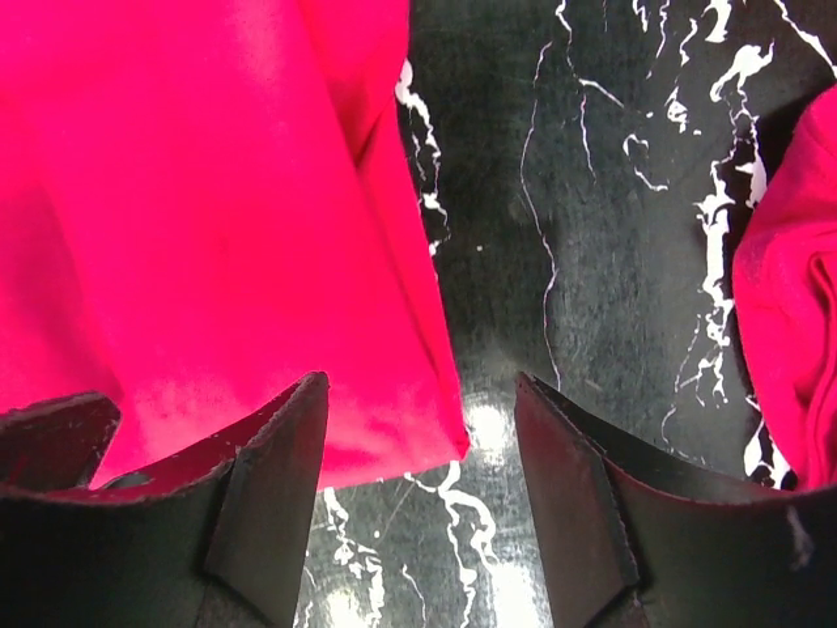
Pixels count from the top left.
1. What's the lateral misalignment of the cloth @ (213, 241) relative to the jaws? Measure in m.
0.065 m to the left.
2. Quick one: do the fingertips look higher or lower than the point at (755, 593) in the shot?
Higher.
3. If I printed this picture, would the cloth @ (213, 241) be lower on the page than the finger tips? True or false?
False.
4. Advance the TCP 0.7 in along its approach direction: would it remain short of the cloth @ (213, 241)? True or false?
True.
